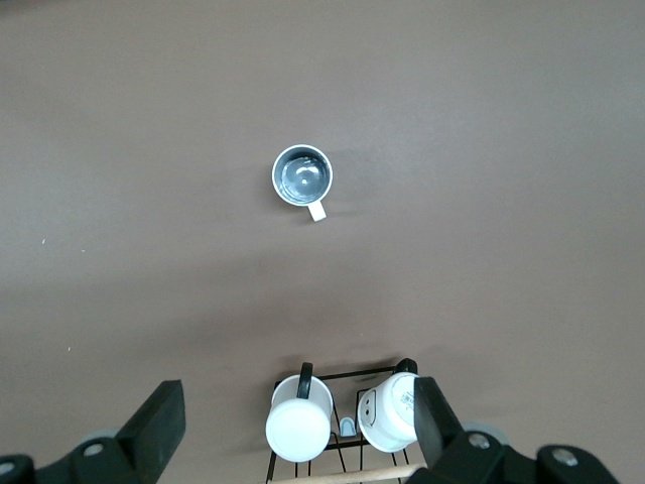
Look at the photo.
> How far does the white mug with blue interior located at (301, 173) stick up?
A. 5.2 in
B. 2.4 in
B
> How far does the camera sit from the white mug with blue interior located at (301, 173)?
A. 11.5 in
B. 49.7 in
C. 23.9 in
C
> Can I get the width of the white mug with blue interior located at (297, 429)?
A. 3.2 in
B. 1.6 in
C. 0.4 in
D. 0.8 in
A
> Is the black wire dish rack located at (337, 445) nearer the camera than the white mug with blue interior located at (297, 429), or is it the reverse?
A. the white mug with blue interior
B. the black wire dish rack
A
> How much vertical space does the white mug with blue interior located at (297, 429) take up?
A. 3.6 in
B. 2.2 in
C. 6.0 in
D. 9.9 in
C
